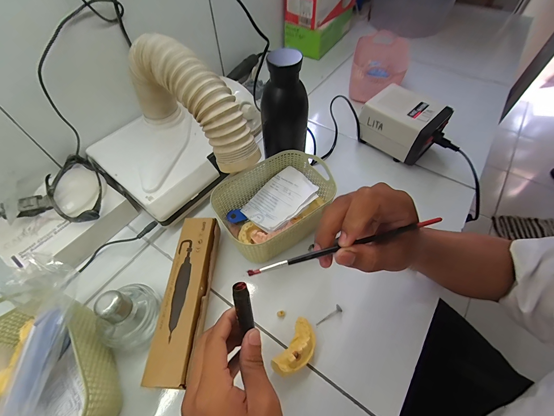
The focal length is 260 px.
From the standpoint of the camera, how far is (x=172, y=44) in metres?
0.323

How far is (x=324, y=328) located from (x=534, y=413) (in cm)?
22.0

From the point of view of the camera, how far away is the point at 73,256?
1.238 feet

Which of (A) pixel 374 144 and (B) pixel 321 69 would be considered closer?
(A) pixel 374 144

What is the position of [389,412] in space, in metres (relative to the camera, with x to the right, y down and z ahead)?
(0.128, 0.232, 0.293)

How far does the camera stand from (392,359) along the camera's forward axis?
320 mm

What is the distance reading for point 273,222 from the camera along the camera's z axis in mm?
364

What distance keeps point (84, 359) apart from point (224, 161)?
0.859 feet

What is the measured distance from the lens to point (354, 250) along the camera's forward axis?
0.208 metres

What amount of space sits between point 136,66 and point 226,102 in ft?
0.477

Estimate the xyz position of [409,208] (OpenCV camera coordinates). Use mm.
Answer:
(112, 0, 218)

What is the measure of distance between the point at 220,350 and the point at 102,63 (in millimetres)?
463

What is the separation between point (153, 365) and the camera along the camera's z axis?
0.942 ft

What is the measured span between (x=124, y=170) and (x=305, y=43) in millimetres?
606

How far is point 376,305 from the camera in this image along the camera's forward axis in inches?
13.68

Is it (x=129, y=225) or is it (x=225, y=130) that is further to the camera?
(x=129, y=225)

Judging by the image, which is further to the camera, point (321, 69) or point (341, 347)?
point (321, 69)

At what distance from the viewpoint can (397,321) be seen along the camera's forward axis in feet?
1.104

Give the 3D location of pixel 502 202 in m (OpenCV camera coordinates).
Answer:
(1.490, -0.034, 1.698)

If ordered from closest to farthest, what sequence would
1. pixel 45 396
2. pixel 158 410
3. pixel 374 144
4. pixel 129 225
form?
pixel 45 396, pixel 158 410, pixel 129 225, pixel 374 144

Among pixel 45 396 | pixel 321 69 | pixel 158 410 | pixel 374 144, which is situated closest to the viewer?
pixel 45 396

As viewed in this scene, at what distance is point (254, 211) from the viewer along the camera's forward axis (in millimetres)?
398

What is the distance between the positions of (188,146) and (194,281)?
0.222 meters
